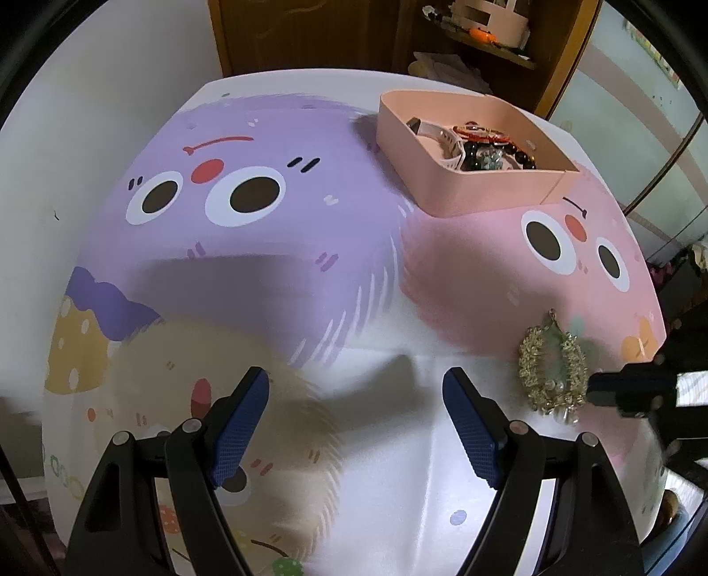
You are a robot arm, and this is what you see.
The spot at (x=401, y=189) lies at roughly 0.198 metres from the camera.
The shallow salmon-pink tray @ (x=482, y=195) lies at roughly 0.173 metres from the camera.
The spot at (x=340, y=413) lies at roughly 0.133 metres from the camera.
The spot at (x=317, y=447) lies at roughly 0.125 metres from the camera.
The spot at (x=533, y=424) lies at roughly 0.131 metres from the camera.
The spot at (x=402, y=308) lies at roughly 0.158 metres from the camera.
